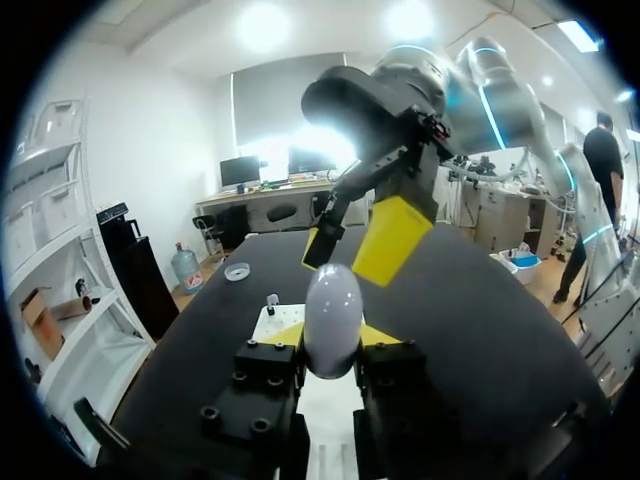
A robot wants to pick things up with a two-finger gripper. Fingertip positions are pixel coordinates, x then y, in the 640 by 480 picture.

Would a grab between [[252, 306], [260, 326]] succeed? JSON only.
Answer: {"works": false, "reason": "misses"}

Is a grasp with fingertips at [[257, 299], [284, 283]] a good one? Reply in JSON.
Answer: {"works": false, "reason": "misses"}

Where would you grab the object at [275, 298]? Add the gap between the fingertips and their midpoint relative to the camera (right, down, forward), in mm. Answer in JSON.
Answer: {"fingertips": [[258, 318], [289, 299]], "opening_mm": 62, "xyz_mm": [-86, 100, 310]}

